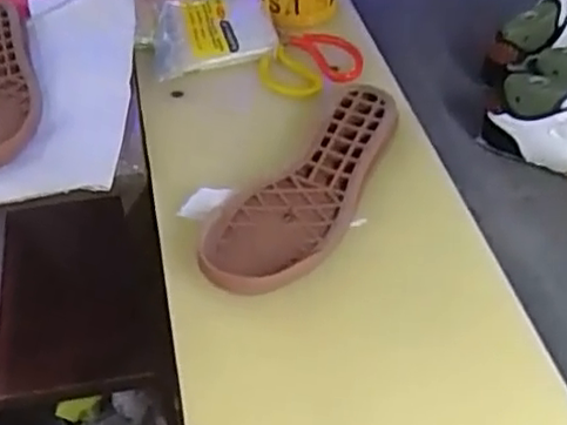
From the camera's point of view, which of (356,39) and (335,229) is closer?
(335,229)

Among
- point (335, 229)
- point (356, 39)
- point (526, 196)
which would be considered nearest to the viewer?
point (335, 229)

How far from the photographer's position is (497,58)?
2.896ft

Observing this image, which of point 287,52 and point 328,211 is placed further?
point 287,52

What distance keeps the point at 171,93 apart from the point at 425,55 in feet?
1.091

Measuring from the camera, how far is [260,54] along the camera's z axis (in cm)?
84.2

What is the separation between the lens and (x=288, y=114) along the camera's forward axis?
31.11 inches

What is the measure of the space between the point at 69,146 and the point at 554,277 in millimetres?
467

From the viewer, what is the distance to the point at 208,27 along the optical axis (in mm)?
843

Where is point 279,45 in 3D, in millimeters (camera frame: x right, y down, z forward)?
(-5, -183, 847)

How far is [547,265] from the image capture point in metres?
0.727

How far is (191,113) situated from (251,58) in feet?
0.321

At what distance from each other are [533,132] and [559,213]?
0.293 ft

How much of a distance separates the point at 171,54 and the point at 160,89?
0.143 feet

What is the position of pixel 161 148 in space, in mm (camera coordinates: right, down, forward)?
(-123, -65, 771)

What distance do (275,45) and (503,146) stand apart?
0.874 ft

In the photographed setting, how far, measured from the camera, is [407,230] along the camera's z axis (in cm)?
66.3

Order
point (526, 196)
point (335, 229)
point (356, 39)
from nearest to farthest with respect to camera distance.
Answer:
point (335, 229) < point (526, 196) < point (356, 39)

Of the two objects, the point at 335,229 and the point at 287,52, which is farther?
the point at 287,52

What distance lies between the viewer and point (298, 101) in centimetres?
80.5

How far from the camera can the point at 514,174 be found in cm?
81.4

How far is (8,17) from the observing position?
850 millimetres

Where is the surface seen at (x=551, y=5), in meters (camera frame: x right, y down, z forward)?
(0.290, -0.226, 0.864)
